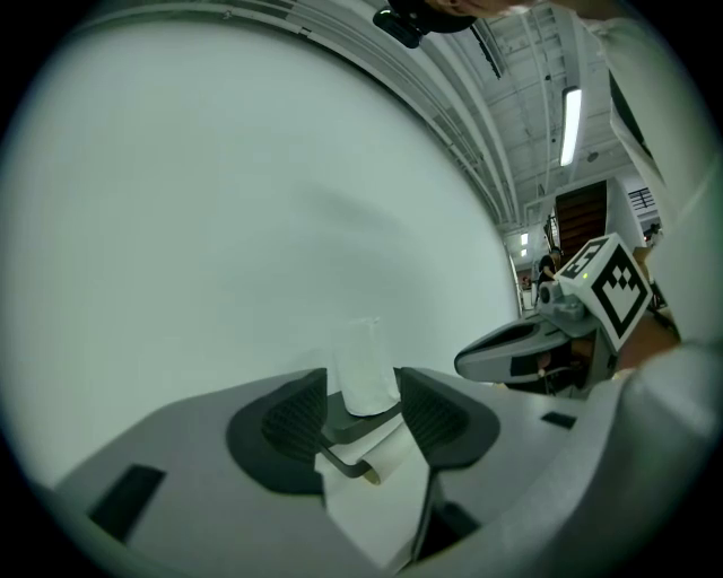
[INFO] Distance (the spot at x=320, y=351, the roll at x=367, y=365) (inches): 3.4
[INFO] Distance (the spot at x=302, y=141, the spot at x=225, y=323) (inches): 14.6
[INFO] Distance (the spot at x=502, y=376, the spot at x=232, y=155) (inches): 17.7
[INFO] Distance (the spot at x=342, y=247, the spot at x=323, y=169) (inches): 7.0
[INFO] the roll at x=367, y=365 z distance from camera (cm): 17.2
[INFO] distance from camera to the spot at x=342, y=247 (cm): 29.5
